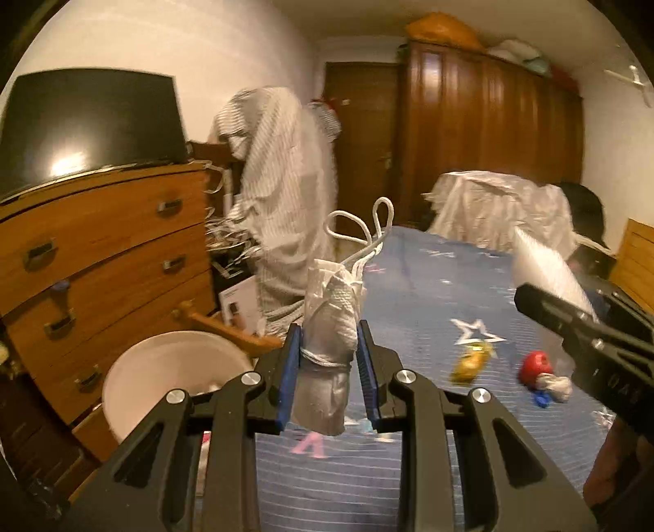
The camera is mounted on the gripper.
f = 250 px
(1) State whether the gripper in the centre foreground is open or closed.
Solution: It is partly open, with its jaws on either side of a white wrapped bundle.
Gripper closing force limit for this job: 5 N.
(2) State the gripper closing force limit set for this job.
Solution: 5 N
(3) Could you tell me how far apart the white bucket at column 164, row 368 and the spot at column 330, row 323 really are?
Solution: Somewhere around 403 mm.
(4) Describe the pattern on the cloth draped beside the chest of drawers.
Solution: The pale cloth has thin dark stripes.
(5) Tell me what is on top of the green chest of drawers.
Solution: The drawers are brown wood; a dark screen is on top.
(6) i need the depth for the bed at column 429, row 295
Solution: Its depth is about 647 mm.
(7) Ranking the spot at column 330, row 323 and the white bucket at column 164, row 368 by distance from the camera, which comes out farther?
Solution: The white bucket is farther.
